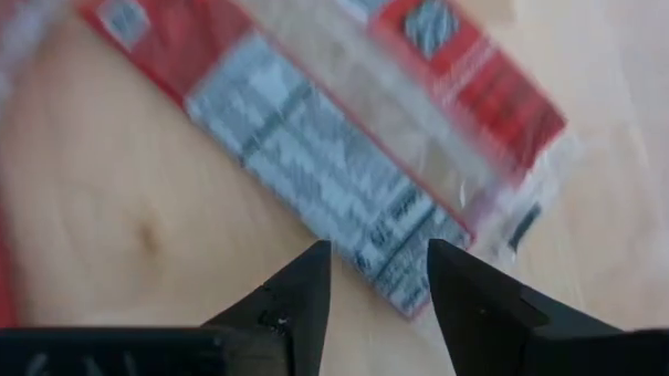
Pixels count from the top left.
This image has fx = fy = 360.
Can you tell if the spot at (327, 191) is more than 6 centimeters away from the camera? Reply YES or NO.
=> YES
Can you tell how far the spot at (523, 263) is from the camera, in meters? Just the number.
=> 0.139
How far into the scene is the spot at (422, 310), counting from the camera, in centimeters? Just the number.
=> 13.1
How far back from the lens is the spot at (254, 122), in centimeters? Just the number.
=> 12.1
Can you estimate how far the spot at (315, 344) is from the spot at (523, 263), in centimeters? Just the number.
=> 10.0
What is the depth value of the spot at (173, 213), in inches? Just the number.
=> 5.0
